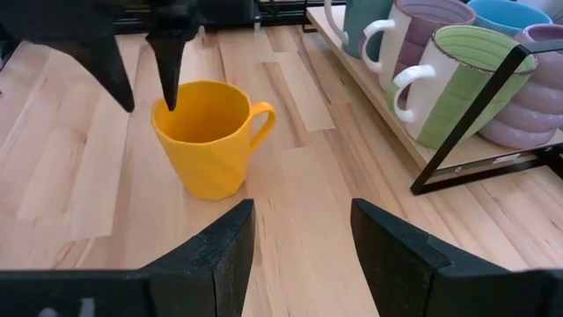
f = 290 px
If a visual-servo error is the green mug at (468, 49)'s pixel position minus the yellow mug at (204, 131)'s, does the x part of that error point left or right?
right
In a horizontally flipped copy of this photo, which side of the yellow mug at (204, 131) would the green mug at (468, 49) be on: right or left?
left
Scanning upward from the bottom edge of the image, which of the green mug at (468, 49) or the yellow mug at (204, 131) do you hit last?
the green mug
